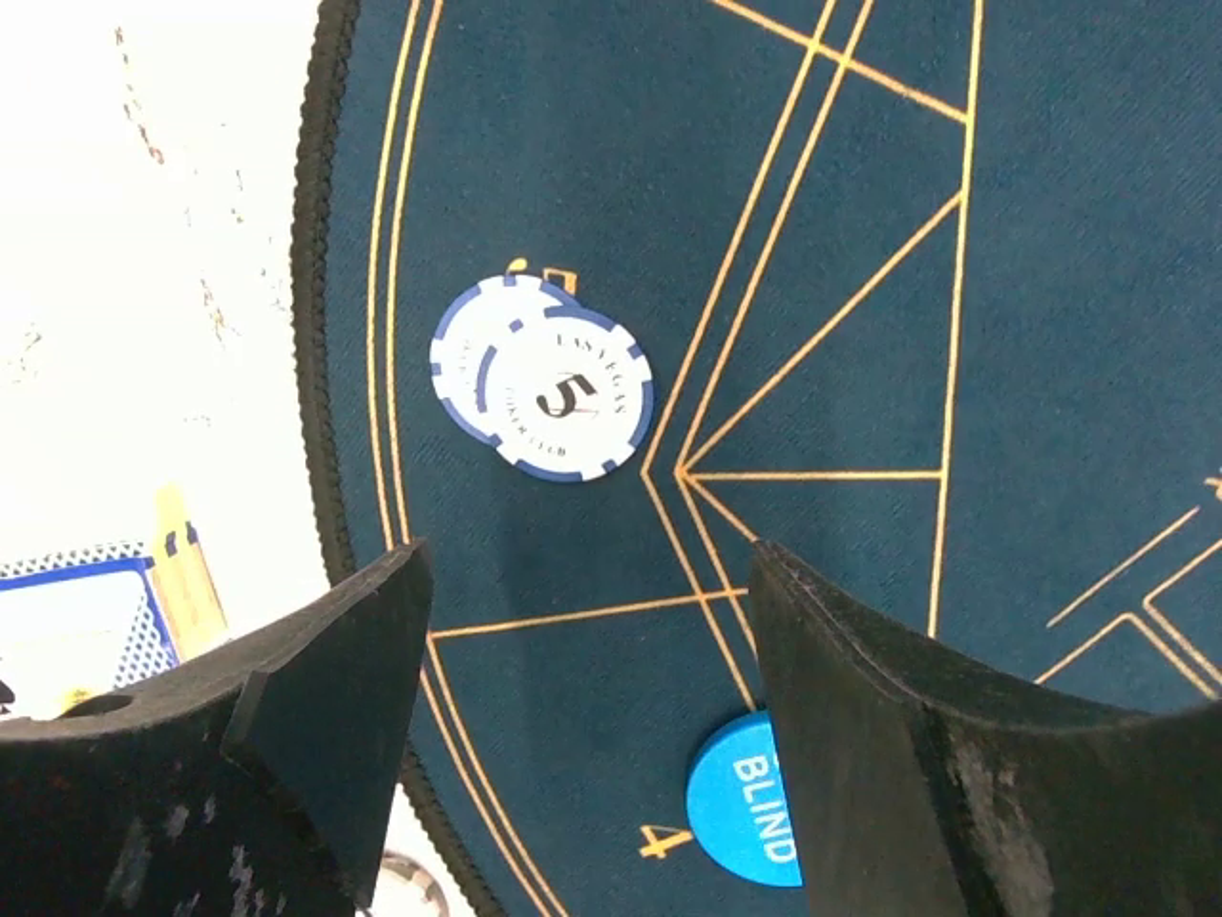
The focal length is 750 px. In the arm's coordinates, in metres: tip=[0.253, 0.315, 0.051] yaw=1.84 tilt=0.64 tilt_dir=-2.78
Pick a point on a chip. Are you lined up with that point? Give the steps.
Chip: pixel (566, 377)
Going straight down, the gripper lands at: (603, 514)
Gap right in the picture ≈ -0.007 m
Gap up in the picture ≈ 0.034 m
Picture right, in the arm's axes = (cos(yaw), sin(yaw)) = (cos(1.84), sin(1.84)) = (-0.266, 0.964)
Picture up, in the arm's axes = (-sin(yaw), cos(yaw)) = (-0.964, -0.266)
Move = gap right × picture right + gap up × picture up = -0.007 × (-0.266, 0.964) + 0.034 × (-0.964, -0.266) = (-0.031, -0.016) m
Target = tip + move = (0.253, 0.315) + (-0.031, -0.016) = (0.222, 0.299) m
Length of the move = √((-0.031)² + (-0.016)²) = 0.035 m
Lined up (within 0.02 m)? 0.035 ≥ 0.02, so no
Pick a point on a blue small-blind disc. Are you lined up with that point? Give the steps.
Blue small-blind disc: pixel (739, 826)
Going straight down, the gripper lands at: (603, 514)
Gap right in the picture ≈ 0.033 m
Gap up in the picture ≈ -0.083 m
Picture right, in the arm's axes = (cos(yaw), sin(yaw)) = (cos(1.84), sin(1.84)) = (-0.266, 0.964)
Picture up, in the arm's axes = (-sin(yaw), cos(yaw)) = (-0.964, -0.266)
Move = gap right × picture right + gap up × picture up = 0.033 × (-0.266, 0.964) + (-0.083) × (-0.964, -0.266) = (0.071, 0.054) m
Target = tip + move = (0.253, 0.315) + (0.071, 0.054) = (0.324, 0.369) m
Length of the move = √(0.071² + 0.054²) = 0.089 m
Lined up (within 0.02 m)? 0.089 ≥ 0.02, so no
